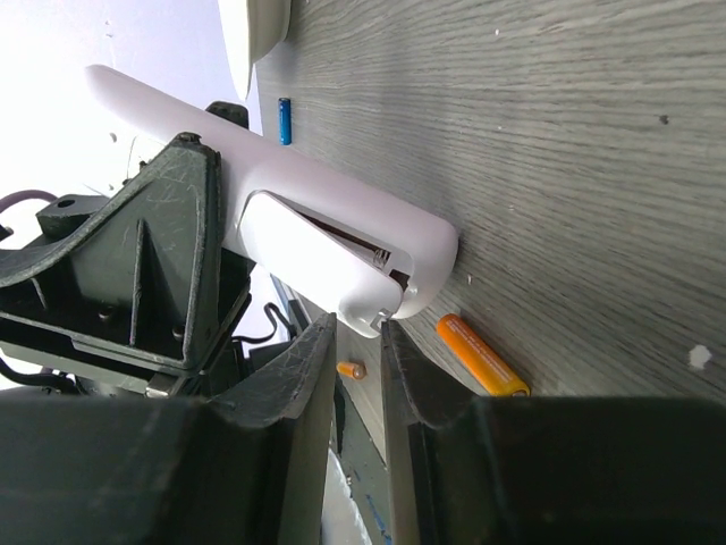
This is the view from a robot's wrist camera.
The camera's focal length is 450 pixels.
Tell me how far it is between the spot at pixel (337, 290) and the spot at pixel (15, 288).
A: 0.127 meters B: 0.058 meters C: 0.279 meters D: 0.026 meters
A
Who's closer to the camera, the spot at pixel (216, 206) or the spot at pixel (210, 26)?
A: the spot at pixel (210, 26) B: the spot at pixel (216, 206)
B
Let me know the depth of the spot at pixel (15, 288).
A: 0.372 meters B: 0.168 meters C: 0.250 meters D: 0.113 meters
B
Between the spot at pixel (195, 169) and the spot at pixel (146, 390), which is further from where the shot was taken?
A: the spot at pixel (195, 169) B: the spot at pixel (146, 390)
B
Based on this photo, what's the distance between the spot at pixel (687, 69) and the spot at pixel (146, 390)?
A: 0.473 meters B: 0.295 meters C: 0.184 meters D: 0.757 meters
C
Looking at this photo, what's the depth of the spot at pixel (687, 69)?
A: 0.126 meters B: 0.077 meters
B
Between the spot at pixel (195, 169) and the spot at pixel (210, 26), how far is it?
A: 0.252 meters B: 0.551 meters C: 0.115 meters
B
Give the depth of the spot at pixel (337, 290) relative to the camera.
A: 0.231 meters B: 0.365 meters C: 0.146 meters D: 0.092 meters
C
